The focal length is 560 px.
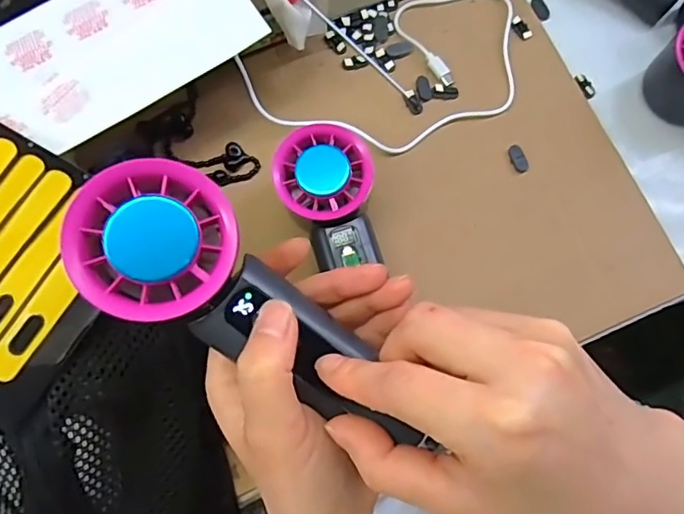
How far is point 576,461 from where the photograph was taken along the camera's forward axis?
0.163 meters

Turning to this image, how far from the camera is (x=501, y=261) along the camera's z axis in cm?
39.9

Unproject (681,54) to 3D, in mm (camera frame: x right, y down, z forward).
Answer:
(222, -132, 335)

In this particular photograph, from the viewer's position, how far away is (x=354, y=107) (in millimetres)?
400

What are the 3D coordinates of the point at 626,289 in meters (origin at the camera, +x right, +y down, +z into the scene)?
(0.197, 0.022, 0.363)

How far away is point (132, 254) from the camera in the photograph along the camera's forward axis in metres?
0.202

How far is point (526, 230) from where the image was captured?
0.388m

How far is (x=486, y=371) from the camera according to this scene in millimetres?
169

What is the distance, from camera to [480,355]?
0.568 feet

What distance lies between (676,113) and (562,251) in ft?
0.428

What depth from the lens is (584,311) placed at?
14.95 inches

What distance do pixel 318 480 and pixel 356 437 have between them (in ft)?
0.100

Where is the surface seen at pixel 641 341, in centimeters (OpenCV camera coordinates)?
(60.7, 17.0, 106.9)

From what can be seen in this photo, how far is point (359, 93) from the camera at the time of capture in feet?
1.305
